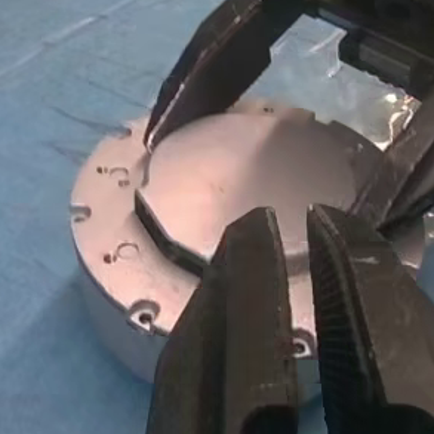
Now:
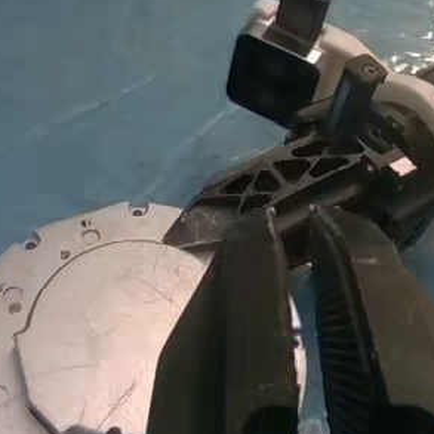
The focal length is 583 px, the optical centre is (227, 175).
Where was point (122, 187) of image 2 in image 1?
[126, 98]
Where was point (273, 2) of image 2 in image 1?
moved
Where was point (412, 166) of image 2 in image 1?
moved
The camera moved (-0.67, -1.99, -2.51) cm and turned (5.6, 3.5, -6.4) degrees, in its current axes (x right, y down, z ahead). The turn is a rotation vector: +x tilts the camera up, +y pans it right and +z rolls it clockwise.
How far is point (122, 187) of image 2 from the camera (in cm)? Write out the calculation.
In image 1: (126, 98)
Lens distortion: small
Without the rotation = (126, 98) rotated by (-5.6, -3.5, 6.4) degrees = (96, 142)
Disparity in y = 142 - 187 = -45 px
Pixels from centre = 142 - 175 = -33 px
Depth = (focal length * move down - pixels from centre * move ahead) / disparity = (583 * (-1.99) - (-33) * (-2.51)) / (-45) = (-1160.17 - 82.83) / (-45) = -1243 / (-45) = 27.6 cm
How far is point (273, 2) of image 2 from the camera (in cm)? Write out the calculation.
In image 1: it moved, so can't triangulate
Depth by eye ~ 23.8 cm
